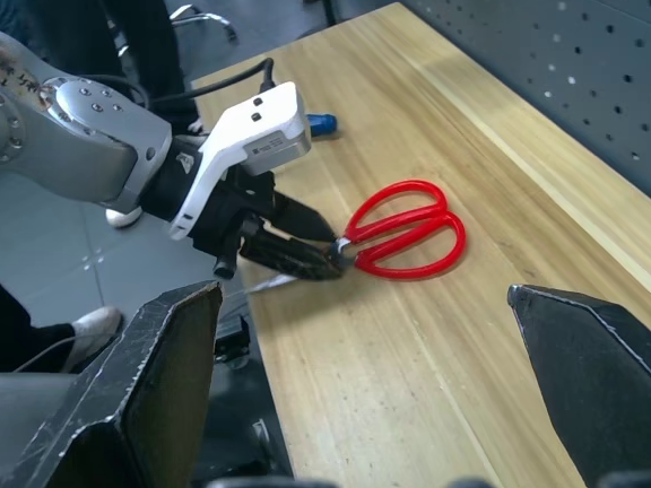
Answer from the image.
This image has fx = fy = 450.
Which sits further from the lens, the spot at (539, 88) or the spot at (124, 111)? the spot at (539, 88)
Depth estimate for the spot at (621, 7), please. approximately 282 mm
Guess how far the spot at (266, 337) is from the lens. approximately 306 mm
